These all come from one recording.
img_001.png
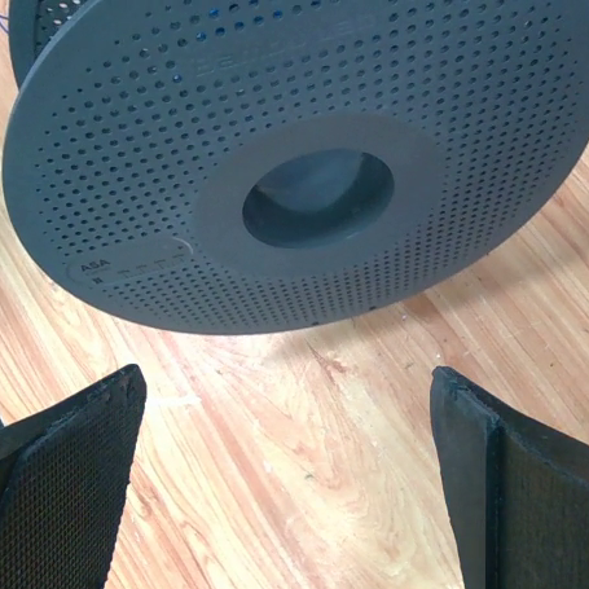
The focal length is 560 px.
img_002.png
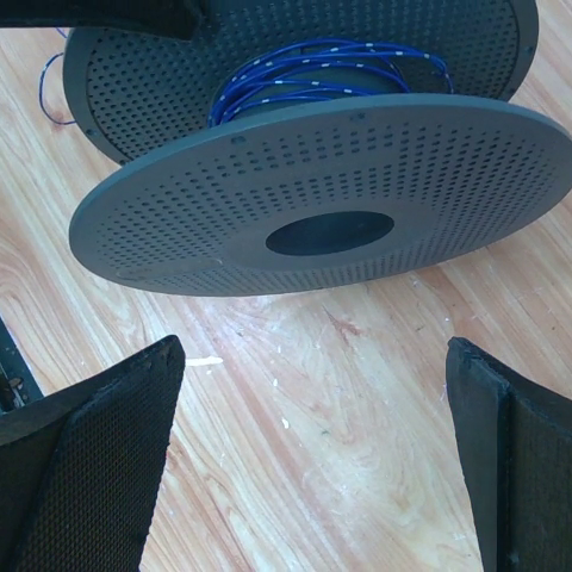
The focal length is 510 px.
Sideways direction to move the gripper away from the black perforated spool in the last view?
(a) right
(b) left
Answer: (b)
